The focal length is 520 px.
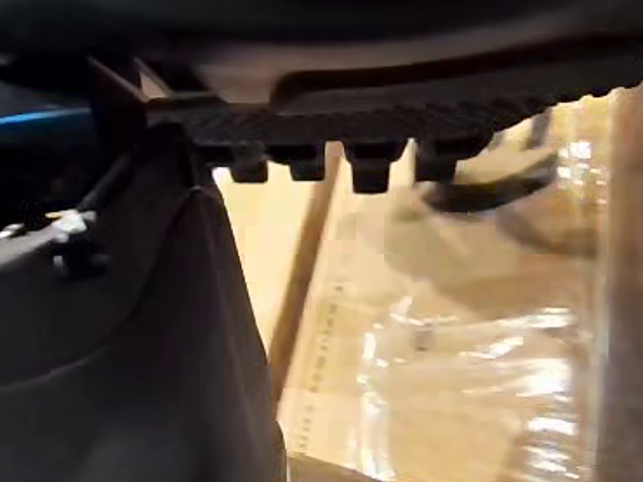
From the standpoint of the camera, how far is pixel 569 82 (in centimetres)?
6.7

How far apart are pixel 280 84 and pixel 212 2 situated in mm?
16

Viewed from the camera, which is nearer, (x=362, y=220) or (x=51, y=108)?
(x=51, y=108)

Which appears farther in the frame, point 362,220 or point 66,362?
point 362,220

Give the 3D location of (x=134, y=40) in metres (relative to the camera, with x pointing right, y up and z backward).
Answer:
(-0.020, 0.022, -0.055)

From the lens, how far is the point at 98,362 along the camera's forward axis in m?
0.051

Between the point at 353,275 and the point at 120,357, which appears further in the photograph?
the point at 353,275

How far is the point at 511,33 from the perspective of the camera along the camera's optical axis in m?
0.057

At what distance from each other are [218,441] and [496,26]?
5.7 cm

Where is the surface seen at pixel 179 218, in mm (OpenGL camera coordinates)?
(-17, 3, -61)

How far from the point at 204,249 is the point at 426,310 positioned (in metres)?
0.129

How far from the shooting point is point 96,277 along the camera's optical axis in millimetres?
49

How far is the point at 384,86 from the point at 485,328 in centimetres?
11.3

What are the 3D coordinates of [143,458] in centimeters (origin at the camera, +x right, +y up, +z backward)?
(-2.0, -2.4, -5.7)

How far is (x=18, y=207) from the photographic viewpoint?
0.059m

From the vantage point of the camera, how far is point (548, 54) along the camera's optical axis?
0.208ft

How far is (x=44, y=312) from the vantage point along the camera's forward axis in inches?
1.87

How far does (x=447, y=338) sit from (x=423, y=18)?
131mm

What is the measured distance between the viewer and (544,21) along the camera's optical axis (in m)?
0.056

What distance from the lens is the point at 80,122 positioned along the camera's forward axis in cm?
5.5
